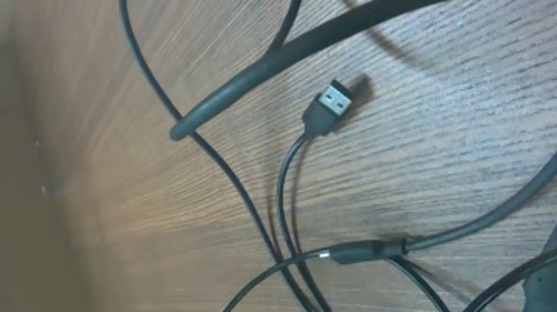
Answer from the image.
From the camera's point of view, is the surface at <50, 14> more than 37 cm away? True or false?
true

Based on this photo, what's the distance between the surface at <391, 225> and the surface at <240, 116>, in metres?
approximately 0.119 m

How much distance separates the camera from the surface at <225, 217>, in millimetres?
approximately 338 mm

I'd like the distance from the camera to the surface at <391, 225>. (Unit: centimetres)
approximately 21.4 cm

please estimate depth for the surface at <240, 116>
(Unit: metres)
approximately 0.293 m

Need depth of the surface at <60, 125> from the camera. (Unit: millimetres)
approximately 678 mm

